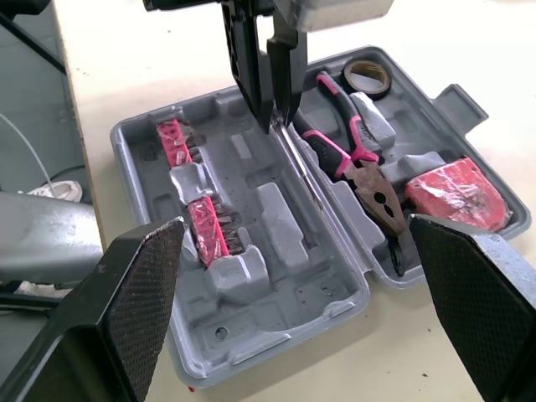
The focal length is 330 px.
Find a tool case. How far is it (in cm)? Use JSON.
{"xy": [310, 276], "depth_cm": 20.7}
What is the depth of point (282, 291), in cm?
20.5
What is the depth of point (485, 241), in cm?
7.1
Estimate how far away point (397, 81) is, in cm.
28.6
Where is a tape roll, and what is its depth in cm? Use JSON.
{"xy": [350, 79], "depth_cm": 28.8}
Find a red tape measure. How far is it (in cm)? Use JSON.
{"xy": [458, 195], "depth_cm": 22.1}
